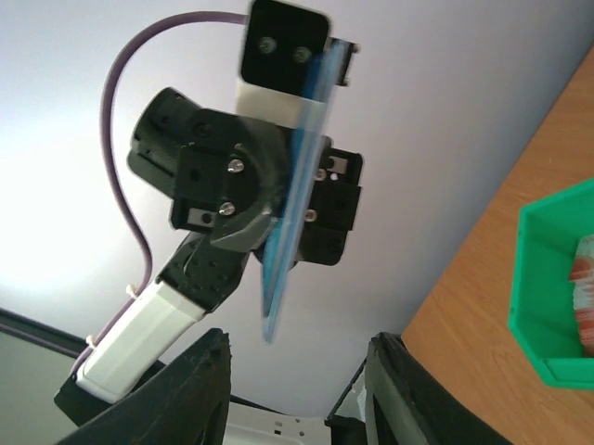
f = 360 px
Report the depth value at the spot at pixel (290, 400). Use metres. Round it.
0.81m
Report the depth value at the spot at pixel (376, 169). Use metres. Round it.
0.65m
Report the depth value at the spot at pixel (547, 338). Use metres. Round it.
0.34m
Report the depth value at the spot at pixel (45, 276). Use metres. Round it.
0.71m
